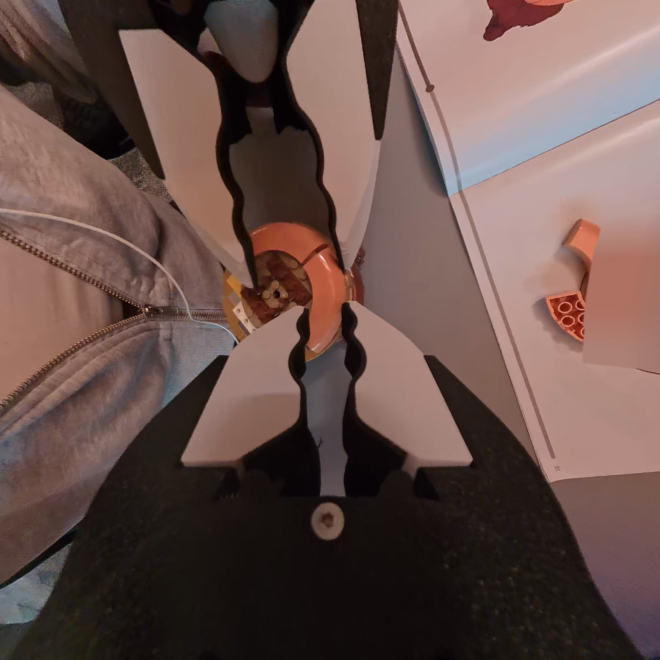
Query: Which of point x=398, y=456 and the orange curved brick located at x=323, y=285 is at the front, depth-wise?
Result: point x=398, y=456
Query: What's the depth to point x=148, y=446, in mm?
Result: approximately 65 millimetres
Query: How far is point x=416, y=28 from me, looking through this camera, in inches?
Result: approximately 6.8 inches
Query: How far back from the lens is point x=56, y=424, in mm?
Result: approximately 161 millimetres
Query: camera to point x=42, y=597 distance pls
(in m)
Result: approximately 0.584 metres
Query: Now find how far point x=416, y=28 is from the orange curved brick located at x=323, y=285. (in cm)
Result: approximately 17.8 centimetres
